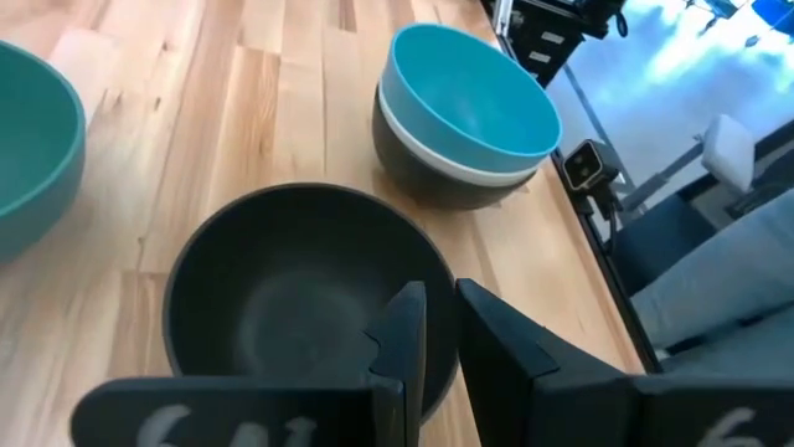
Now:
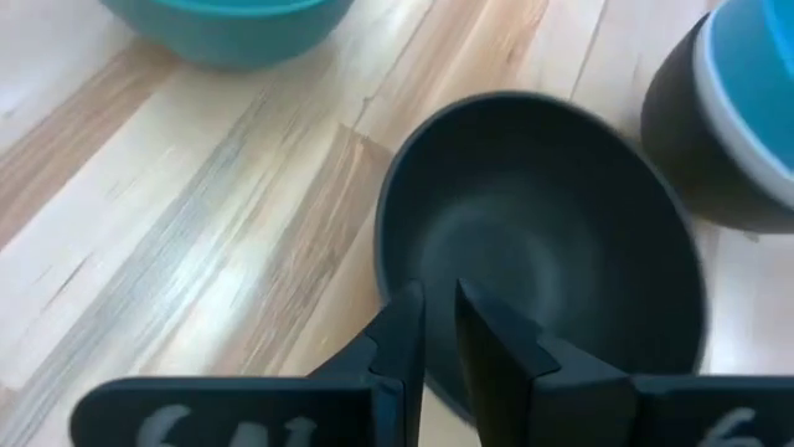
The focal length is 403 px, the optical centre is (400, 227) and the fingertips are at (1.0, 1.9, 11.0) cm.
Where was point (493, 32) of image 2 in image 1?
[238, 137]
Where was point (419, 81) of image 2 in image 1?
[186, 203]
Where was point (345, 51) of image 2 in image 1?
[102, 202]
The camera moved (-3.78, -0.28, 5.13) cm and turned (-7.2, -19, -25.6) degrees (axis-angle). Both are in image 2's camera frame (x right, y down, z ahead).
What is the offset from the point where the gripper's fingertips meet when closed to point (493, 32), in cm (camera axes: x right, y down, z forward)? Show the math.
Match in image 1: (238, 137)
Lens distortion: small
With the camera's turn undone = (238, 137) rotated by (7.2, 19, 25.6) degrees = (436, 58)
Parallax in x = 436 − 493 = -57 px
Pixels from centre = 436 − 400 = 36 px
Depth = (focal length × move right − pixels from centre × move ahead) / parallax = (403 × (-3.78) − 36 × 5.13) / (-57) = (-1523.34 − 184.68) / (-57) = -1708.02 / (-57) = 30.0 cm
Right of the camera = (x − centre x) × depth / focal length = (493 − 400) × 30.0 / 403 = 6.9 cm
Down from the camera = (y − centre y) × depth / focal length = (32 − 227) × 30.0 / 403 = -14.5 cm
Offset = (right, down, depth) − fingertips = (6.9, -14.5, 30.0) − (1.0, 1.9, 11.0) = (5.9, -16.4, 19.0) cm
Between the fingers? no
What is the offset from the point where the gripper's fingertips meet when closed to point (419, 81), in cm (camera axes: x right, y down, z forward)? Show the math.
Match in image 1: (186, 203)
Lens distortion: small
With the camera's turn undone = (186, 203) rotated by (7.2, 19, 25.6) degrees = (368, 102)
Parallax in x = 368 − 419 = -51 px
Pixels from centre = 368 − 400 = -32 px
Depth = (focal length × move right − pixels from centre × move ahead) / parallax = (403 × (-3.78) − (-32) × 5.13) / (-51) = (-1523.34 − (-164.16)) / (-51) = -1359.18 / (-51) = 26.7 cm
Right of the camera = (x − centre x) × depth / focal length = (419 − 400) × 26.7 / 403 = 1.3 cm
Down from the camera = (y − centre y) × depth / focal length = (81 − 227) × 26.7 / 403 = -9.7 cm
Offset = (right, down, depth) − fingertips = (1.3, -9.7, 26.7) − (1.0, 1.9, 11.0) = (0.3, -11.6, 15.7) cm
Between the fingers? no
